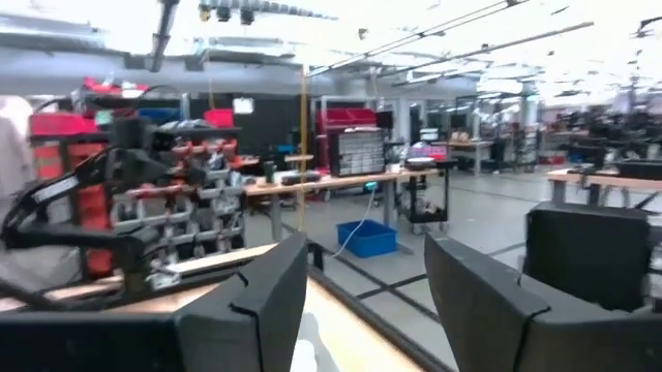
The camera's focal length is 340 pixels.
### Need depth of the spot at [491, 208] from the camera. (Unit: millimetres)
4535 millimetres

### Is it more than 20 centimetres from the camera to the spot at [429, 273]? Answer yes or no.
no

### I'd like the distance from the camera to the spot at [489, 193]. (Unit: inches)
205.4 inches

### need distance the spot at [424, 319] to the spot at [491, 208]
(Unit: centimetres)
299.6 centimetres

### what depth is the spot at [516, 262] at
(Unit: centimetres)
280.8 centimetres

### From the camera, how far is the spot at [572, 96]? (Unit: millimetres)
5318 millimetres

